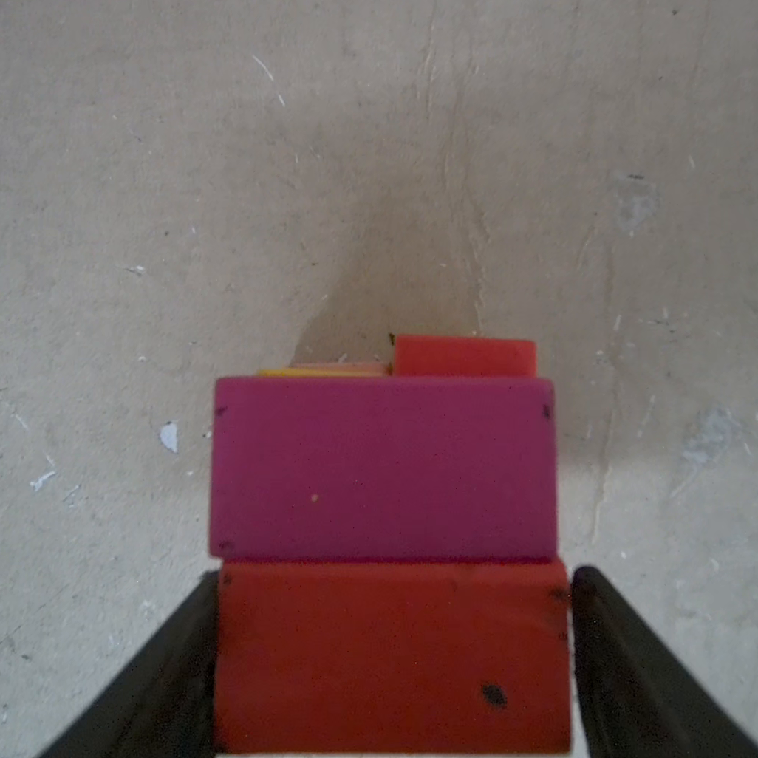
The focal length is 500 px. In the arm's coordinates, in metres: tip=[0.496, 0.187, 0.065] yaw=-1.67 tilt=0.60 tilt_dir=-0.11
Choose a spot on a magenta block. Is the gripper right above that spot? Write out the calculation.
Magenta block: at (383, 467)
Going straight down, the gripper lands at: (394, 600)
Error right in the picture ≈ -0.001 m
Error up in the picture ≈ 0.025 m
Picture right, in the arm's axes = (cos(yaw), sin(yaw)) = (cos(-1.67), sin(-1.67)) = (-0.099, -0.995)
Picture up, in the arm's axes = (-sin(yaw), cos(yaw)) = (0.995, -0.099)
Move = error right · picture right + error up · picture up = -0.001 · (-0.099, -0.995) + 0.025 · (0.995, -0.099) = (0.025, -0.001) m
Goal = tip + move = (0.496, 0.187) + (0.025, -0.001) = (0.521, 0.186) m
Distance to move = √(0.025² + (-0.001)²) = 0.025 m
Lined up (within 0.02 m)? 0.025 ≥ 0.02, so no
